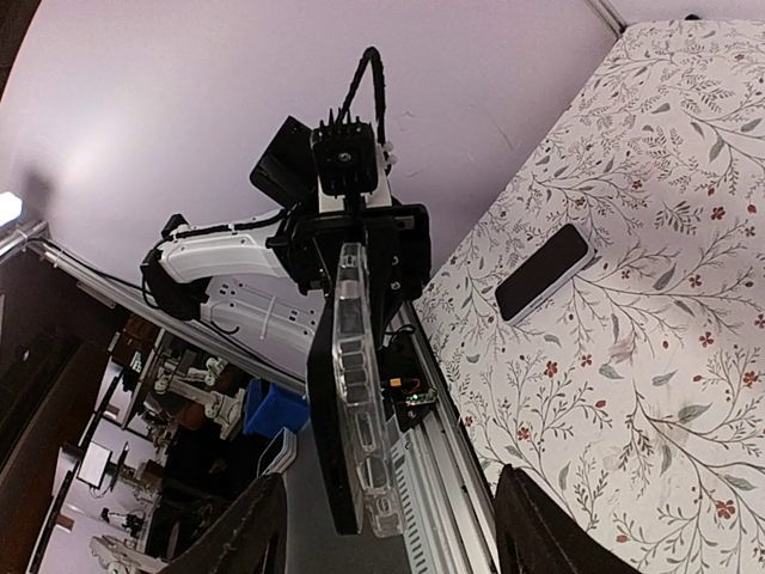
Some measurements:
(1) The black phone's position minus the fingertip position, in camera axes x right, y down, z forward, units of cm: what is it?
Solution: (22.4, -9.4, 37.4)
